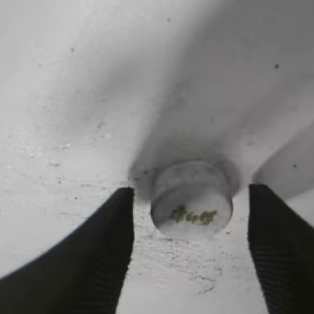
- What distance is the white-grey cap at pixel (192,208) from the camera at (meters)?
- 0.103 m
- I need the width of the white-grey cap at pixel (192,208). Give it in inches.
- 1.1 in
